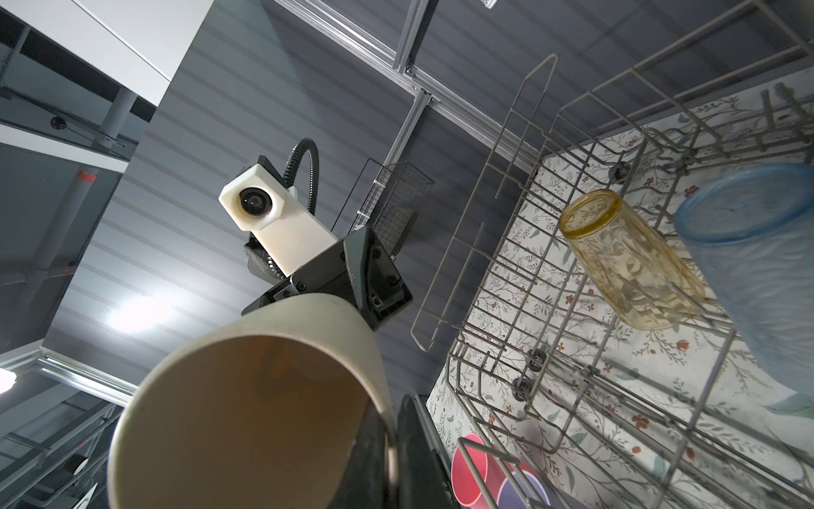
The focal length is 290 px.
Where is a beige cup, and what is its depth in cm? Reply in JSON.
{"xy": [235, 432], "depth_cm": 11.9}
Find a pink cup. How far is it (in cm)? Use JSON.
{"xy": [462, 485], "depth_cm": 40.3}
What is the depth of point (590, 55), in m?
0.49
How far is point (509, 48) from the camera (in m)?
0.56
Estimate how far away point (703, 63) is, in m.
0.41
